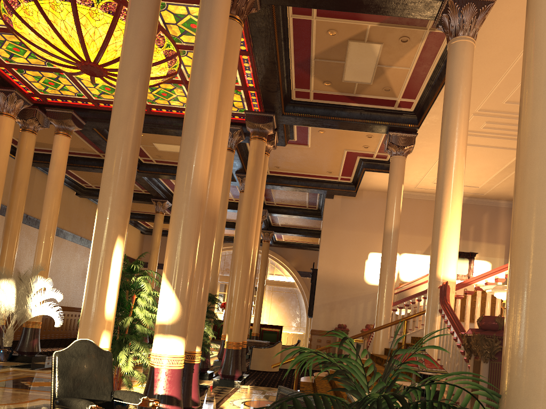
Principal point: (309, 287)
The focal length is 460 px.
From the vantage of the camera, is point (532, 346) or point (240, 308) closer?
point (532, 346)

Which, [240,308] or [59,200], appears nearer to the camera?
[240,308]

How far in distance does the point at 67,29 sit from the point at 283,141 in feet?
17.1

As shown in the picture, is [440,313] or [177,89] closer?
[440,313]

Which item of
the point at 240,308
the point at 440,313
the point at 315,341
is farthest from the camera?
the point at 315,341

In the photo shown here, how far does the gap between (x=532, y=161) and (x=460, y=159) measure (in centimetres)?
460

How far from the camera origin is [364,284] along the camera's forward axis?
15848 millimetres

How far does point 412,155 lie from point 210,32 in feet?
27.7

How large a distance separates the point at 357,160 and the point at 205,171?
8.51 meters

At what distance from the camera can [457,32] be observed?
621 cm

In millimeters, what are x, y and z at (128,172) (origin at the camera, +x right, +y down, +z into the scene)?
(-2042, -1286, 5190)

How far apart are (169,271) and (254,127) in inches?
239

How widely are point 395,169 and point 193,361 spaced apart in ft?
22.1

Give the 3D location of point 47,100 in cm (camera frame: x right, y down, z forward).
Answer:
(-635, -447, 1110)

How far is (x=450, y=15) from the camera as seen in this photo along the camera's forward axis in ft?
20.4

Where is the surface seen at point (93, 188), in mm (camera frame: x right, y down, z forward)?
(-8792, -3999, 18753)

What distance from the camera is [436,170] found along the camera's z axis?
13608mm

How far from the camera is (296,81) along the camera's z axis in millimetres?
9237

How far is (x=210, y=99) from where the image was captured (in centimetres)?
525

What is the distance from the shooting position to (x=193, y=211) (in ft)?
16.8

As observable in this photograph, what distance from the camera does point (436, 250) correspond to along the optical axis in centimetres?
598

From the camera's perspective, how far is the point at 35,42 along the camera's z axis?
7.96 metres

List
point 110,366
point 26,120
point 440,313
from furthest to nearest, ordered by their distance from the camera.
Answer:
point 26,120 → point 440,313 → point 110,366
